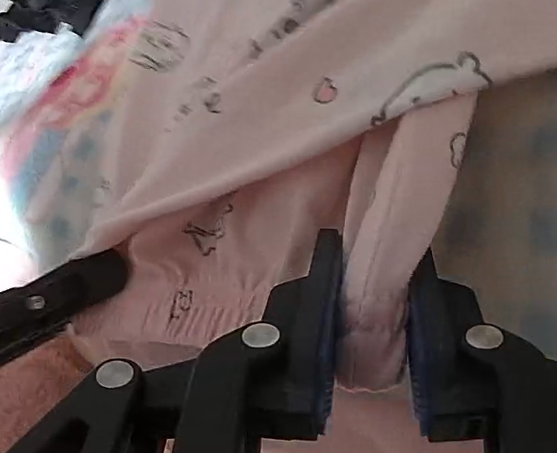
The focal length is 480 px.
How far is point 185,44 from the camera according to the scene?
0.823 feet

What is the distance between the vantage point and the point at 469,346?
0.077m

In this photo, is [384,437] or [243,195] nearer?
[384,437]

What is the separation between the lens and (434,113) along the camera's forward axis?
0.121 m

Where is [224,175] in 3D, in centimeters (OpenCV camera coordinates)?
(-1.9, -1.8, 16.7)

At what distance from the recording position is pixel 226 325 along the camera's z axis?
162 millimetres

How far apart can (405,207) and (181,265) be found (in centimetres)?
9.6

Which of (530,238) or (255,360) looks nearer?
(255,360)

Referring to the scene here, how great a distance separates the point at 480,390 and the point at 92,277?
147 millimetres

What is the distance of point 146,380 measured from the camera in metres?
0.084

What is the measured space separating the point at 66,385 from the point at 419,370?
33.0 centimetres

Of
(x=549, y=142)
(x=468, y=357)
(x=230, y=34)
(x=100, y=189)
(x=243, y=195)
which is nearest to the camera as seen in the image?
(x=468, y=357)

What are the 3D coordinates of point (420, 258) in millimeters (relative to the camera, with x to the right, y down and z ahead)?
(32, 8, 107)

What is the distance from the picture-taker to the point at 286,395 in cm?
7.9

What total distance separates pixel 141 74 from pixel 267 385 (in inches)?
8.58

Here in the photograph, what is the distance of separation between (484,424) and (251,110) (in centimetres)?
13.3

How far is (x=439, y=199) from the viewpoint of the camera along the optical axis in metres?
0.112

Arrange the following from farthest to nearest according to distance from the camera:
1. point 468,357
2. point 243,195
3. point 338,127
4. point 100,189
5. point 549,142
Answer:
point 100,189, point 243,195, point 338,127, point 549,142, point 468,357

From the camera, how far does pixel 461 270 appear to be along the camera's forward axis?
13.2 cm

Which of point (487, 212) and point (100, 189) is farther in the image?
point (100, 189)

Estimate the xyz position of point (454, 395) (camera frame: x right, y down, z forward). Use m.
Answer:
(0.027, 0.029, 0.072)

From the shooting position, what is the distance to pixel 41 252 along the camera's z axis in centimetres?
29.0

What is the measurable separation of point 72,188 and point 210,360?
237mm
